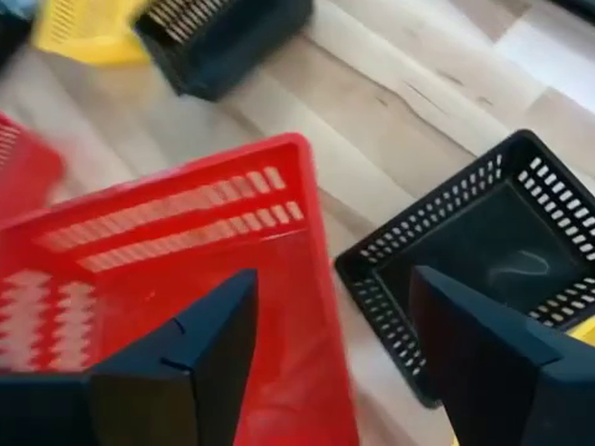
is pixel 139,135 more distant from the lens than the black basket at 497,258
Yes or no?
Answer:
yes
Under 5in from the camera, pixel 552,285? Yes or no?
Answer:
no
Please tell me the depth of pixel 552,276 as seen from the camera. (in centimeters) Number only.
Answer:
27.6
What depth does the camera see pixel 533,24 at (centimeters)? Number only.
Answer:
30.7
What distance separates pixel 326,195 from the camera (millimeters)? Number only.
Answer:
344
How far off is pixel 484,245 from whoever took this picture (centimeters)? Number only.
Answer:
29.5
